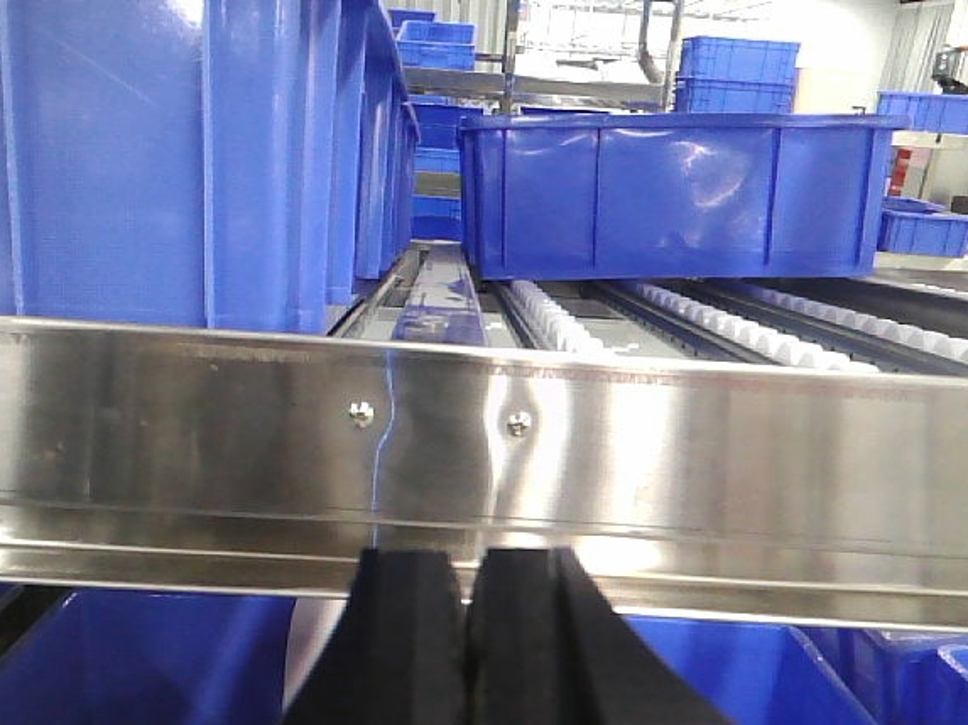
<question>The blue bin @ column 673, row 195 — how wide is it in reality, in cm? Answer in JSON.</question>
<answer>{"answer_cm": 16.6}</answer>
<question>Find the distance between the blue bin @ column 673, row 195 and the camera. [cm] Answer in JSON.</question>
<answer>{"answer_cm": 88.7}</answer>
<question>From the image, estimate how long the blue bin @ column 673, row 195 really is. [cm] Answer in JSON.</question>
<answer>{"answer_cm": 44.2}</answer>
